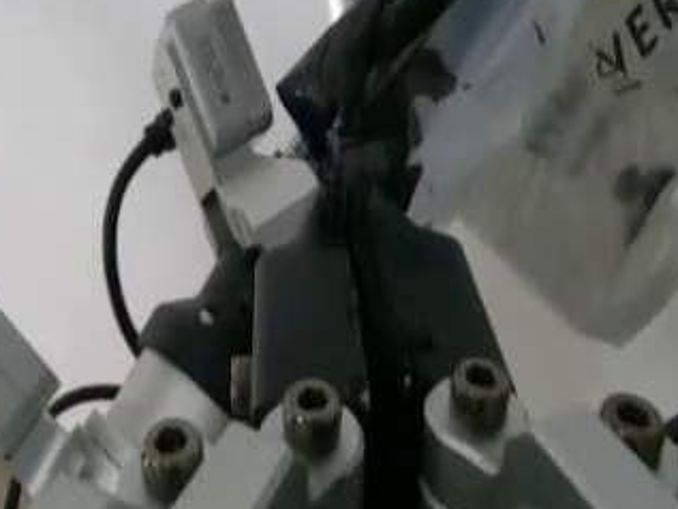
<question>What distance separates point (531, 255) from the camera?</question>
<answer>About 44 centimetres.</answer>
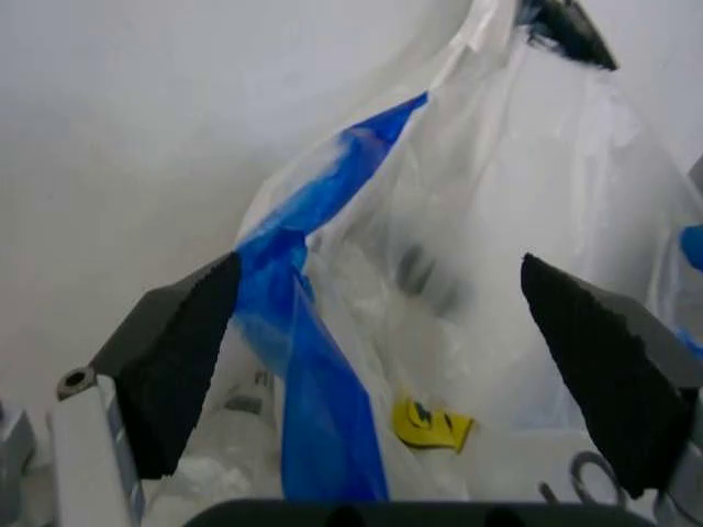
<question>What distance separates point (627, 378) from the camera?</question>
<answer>About 8 centimetres.</answer>
